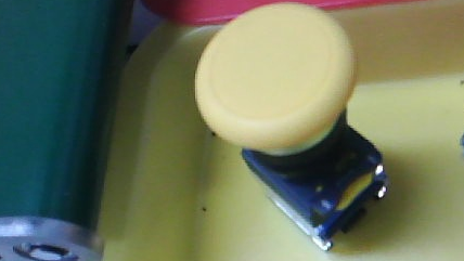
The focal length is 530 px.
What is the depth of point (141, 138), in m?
0.179
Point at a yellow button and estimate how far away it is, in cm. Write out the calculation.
Location: (275, 72)
Edges: (196, 76), (353, 76)
Span in pixels = 353 - 196 = 157 px
Physical span: about 3.7 cm
Depth = focal length * physical span / span in pixels = 530 * 3.7 / 157 = 12.5 cm
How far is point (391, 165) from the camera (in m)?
0.190
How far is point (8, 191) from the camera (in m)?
0.132
